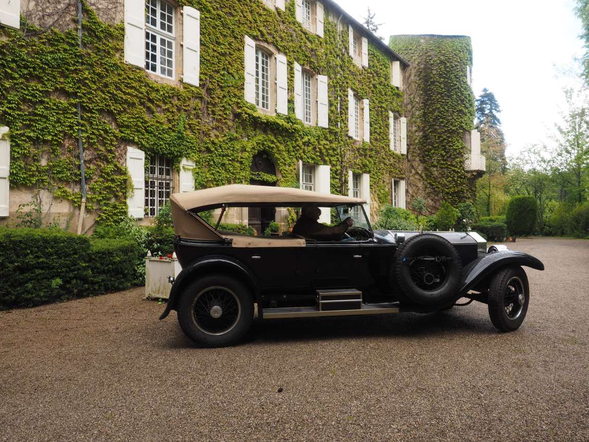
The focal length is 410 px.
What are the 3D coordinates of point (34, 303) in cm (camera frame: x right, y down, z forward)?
(-410, 131, 646)

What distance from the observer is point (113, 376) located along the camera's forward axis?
3.57m

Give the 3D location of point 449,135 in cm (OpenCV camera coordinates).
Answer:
(801, -442, 2088)

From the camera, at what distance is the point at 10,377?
3.60 meters

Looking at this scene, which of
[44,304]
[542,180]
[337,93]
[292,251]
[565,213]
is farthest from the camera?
[542,180]

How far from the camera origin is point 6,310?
614cm

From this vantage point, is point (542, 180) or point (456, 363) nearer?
point (456, 363)

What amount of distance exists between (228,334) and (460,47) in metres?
21.8

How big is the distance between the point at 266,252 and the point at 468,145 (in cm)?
1938

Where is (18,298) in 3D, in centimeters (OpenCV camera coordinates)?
(-422, 118, 627)

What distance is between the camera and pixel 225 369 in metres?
3.71

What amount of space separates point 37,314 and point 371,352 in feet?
16.1

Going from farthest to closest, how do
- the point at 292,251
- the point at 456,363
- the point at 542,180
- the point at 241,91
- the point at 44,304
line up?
the point at 542,180 > the point at 241,91 > the point at 44,304 > the point at 292,251 > the point at 456,363

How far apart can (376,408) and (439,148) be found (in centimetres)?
2002

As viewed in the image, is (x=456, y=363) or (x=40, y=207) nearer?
(x=456, y=363)

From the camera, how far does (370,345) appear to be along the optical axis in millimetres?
4429

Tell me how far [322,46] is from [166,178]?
900cm

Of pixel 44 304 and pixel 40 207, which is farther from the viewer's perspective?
pixel 40 207

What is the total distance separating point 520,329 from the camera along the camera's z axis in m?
5.01

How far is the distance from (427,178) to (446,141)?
6.89ft

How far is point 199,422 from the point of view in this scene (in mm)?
2693

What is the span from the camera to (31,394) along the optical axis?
3.21 meters

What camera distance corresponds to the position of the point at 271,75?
13.4 meters
